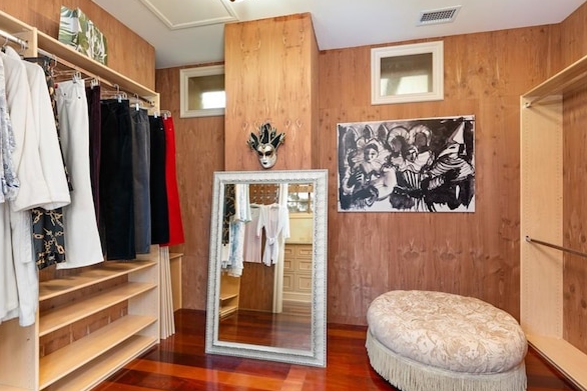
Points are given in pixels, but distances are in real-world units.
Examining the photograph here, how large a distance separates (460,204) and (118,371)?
9.69 ft

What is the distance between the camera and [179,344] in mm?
2436

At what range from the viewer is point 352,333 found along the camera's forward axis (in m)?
2.65

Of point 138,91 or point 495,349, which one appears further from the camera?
point 138,91

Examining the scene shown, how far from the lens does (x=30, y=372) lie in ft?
4.97

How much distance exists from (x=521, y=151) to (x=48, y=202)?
3200mm

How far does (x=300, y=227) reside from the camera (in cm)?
233

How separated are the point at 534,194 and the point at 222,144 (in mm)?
2829

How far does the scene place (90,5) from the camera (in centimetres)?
228

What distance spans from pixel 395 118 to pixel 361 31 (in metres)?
0.81

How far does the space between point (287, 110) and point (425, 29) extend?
139cm

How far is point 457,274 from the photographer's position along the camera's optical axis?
2.67 meters

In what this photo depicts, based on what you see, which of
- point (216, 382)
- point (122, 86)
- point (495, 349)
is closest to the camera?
point (495, 349)

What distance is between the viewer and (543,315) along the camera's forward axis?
243cm

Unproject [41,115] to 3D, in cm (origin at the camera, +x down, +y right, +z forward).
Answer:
(-39, -122, 146)

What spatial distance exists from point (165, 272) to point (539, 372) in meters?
2.91

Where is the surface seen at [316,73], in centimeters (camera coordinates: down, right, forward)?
(-111, 20, 278)

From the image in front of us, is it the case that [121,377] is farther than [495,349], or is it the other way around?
[121,377]

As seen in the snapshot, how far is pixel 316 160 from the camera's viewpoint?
271 centimetres

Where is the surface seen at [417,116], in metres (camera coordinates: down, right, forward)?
(-0.71, 1.12, 2.75)

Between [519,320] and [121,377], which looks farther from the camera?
[519,320]

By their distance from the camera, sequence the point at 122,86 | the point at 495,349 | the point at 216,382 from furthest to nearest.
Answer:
the point at 122,86
the point at 216,382
the point at 495,349

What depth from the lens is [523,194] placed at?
2477mm
